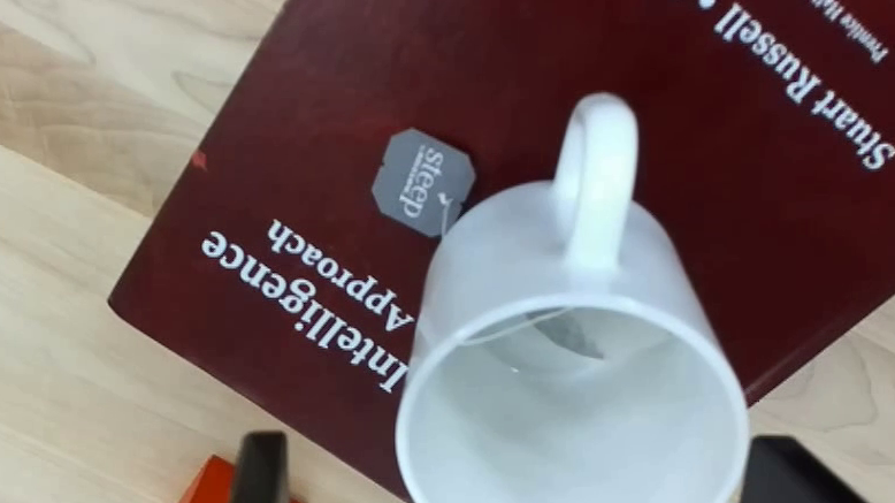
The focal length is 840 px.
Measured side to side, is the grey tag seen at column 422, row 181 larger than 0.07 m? Nope.
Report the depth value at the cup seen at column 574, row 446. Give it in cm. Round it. 24 cm.
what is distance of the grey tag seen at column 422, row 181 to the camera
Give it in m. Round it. 0.25 m.
